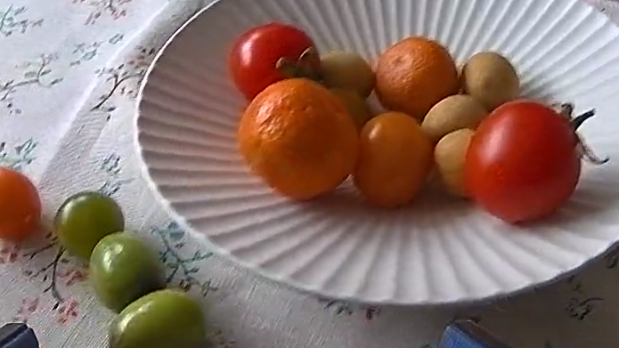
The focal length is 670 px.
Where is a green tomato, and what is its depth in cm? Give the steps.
Position in the image: (123, 271)
Opposite edges: (92, 284), (152, 251)
Span in pixels = sqrt((152 - 92)**2 + (284 - 251)**2) = 68 px
Actual span ~ 2.5 cm
Distance = focal length * actual span / span in pixels = 670 * 2.5 / 68 = 24.6 cm
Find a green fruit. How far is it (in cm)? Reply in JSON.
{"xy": [158, 332], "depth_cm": 20.6}
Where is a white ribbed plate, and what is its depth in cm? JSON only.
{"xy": [435, 252], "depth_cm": 20.6}
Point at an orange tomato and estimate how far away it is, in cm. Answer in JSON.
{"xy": [4, 203], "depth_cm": 26.2}
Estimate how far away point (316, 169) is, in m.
0.221
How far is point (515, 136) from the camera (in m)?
0.195
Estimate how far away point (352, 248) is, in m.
0.211
